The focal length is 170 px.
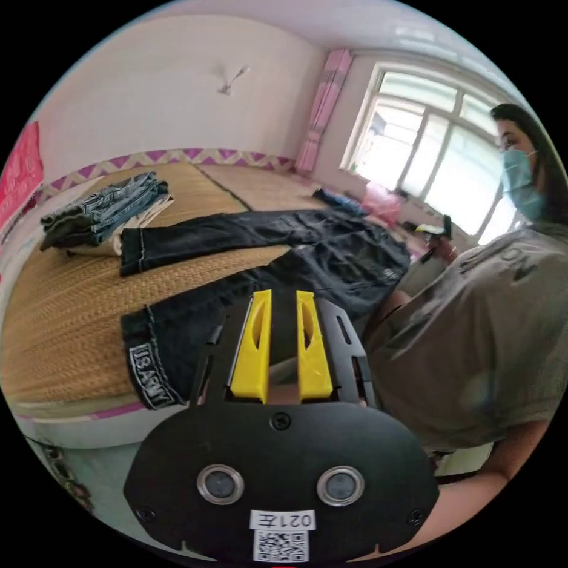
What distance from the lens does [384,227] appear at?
1131mm

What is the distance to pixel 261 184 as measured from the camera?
1053 millimetres

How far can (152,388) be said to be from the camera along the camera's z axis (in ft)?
0.485

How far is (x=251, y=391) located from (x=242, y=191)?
0.958m

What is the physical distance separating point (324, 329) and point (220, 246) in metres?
0.352

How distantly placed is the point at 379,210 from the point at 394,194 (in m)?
0.471

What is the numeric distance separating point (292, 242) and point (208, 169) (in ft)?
4.638

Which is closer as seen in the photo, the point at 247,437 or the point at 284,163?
the point at 247,437

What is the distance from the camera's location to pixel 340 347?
0.251ft

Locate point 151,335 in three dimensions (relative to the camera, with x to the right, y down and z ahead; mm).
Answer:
(-187, 70, 189)

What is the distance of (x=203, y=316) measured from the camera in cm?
24.2

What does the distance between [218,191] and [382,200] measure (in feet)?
4.410

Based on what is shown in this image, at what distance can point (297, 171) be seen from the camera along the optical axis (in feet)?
7.163

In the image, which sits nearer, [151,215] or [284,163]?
[151,215]

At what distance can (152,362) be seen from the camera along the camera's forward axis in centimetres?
16.5

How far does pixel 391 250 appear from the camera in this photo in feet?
2.230

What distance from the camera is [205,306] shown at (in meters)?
0.257

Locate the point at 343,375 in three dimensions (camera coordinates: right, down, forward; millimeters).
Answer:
(25, 39, 64)

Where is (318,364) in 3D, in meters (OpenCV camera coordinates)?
(0.015, 0.035, 0.069)

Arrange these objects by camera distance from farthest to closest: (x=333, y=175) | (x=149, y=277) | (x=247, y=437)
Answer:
(x=333, y=175) → (x=149, y=277) → (x=247, y=437)

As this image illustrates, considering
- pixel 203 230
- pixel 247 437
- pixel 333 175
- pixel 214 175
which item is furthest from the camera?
pixel 333 175

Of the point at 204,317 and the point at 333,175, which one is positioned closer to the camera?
the point at 204,317

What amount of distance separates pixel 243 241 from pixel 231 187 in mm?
636
